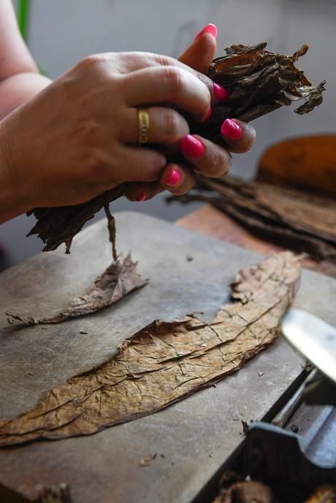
Give me the range from the camera to point (72,341).
[A] 1.021 meters [B] 0.608 meters
Answer: [B] 0.608 meters
Give me the range from the camera to the bundle of dried tobacco leaves located at (244,103).
[A] 0.588 meters [B] 0.346 meters
Answer: [A] 0.588 meters
Give me the range from the camera to the gold ring.
[A] 0.530 meters [B] 0.921 meters
Answer: [A] 0.530 meters
Give me the range from the camera to point (239,308).
[A] 0.659 meters [B] 1.007 meters [C] 0.282 meters [D] 0.431 meters
Answer: [A] 0.659 meters
